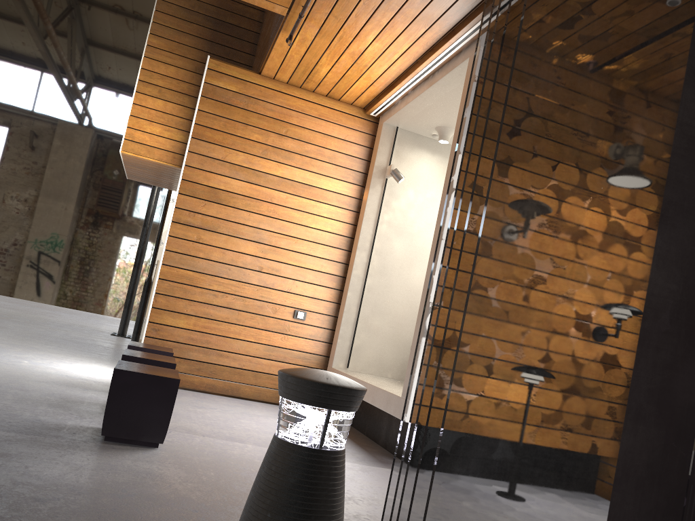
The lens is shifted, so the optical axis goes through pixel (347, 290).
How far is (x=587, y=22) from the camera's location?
1.49m

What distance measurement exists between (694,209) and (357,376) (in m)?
3.84

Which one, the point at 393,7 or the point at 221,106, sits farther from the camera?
the point at 221,106

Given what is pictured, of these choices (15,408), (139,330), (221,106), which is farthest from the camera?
(139,330)

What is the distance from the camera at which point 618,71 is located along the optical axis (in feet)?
4.97

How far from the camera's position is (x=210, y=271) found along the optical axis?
220 inches

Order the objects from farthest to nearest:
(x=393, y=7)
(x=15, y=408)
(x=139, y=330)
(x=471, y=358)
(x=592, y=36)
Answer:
(x=139, y=330) → (x=393, y=7) → (x=15, y=408) → (x=592, y=36) → (x=471, y=358)

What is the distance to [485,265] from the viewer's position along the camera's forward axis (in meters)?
1.40

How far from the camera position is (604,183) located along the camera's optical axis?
150 centimetres

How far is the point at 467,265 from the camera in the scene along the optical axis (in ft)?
4.83

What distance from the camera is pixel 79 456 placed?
9.19ft

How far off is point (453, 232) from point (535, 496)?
0.67m

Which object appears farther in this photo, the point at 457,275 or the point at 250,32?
the point at 250,32

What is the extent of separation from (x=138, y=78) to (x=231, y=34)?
1.17 metres

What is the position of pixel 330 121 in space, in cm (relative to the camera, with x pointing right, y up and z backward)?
(-17, 168, -597)

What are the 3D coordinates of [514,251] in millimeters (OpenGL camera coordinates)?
(396, 93, -1422)

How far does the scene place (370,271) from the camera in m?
5.88

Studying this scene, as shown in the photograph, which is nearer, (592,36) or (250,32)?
(592,36)

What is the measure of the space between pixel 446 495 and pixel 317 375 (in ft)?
1.68

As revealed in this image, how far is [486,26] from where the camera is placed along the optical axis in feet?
5.43

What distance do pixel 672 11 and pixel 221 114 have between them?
15.2 feet

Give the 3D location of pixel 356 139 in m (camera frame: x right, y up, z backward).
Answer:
(0.09, 1.52, -6.03)

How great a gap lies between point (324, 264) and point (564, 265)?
14.9ft
